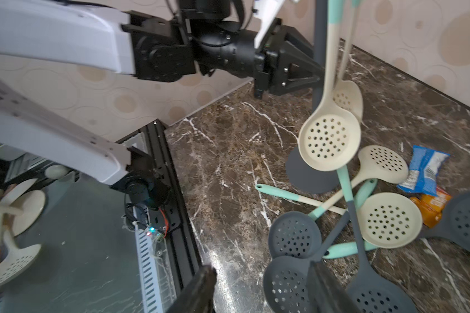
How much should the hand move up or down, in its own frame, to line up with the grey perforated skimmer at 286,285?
22.5 centimeters down
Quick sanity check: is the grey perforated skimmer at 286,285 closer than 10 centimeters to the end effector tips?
nope
